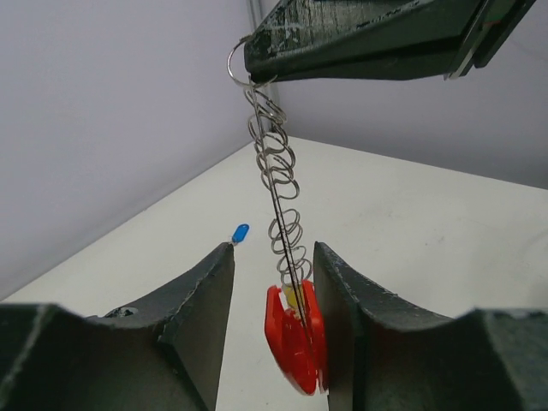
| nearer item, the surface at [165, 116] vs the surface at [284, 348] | surface at [284, 348] |
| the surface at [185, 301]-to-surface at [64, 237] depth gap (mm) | 553 |
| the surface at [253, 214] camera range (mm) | 637 |
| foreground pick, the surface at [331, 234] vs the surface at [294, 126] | surface at [331, 234] |
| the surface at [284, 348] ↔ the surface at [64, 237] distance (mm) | 655 |
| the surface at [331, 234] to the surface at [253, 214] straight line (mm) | 159 |
